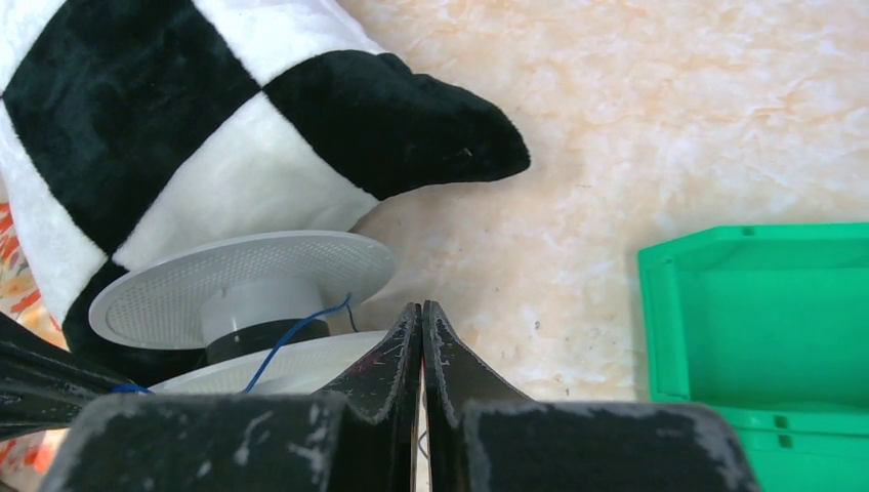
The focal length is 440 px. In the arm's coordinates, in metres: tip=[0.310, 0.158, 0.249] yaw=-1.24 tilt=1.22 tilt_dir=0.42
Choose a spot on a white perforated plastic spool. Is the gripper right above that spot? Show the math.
White perforated plastic spool: pixel (146, 310)
Going straight down, the gripper lands at: (494, 368)
Error right in the picture ≈ -0.199 m
Error up in the picture ≈ 0.026 m
Picture right, in the arm's axes = (cos(yaw), sin(yaw)) = (cos(-1.24), sin(-1.24)) = (0.325, -0.946)
Picture up, in the arm's axes = (-sin(yaw), cos(yaw)) = (0.946, 0.325)
Move = error right × picture right + error up × picture up = -0.199 × (0.325, -0.946) + 0.026 × (0.946, 0.325) = (-0.040, 0.197) m
New position = tip + move = (0.310, 0.158) + (-0.040, 0.197) = (0.270, 0.355) m
Length of the move = √((-0.040)² + 0.197²) = 0.201 m
Lined up (within 0.02 m)? 0.201 ≥ 0.02, so no
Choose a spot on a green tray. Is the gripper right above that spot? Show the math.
Green tray: pixel (755, 291)
Going straight down, the gripper lands at: (494, 368)
Error right in the picture ≈ 0.202 m
Error up in the picture ≈ 0.051 m
Picture right, in the arm's axes = (cos(yaw), sin(yaw)) = (cos(-1.24), sin(-1.24)) = (0.325, -0.946)
Picture up, in the arm's axes = (-sin(yaw), cos(yaw)) = (0.946, 0.325)
Move = error right × picture right + error up × picture up = 0.202 × (0.325, -0.946) + 0.051 × (0.946, 0.325) = (0.114, -0.175) m
New position = tip + move = (0.310, 0.158) + (0.114, -0.175) = (0.424, -0.017) m
Length of the move = √(0.114² + (-0.175)²) = 0.209 m
Lined up (within 0.02 m)? 0.209 ≥ 0.02, so no
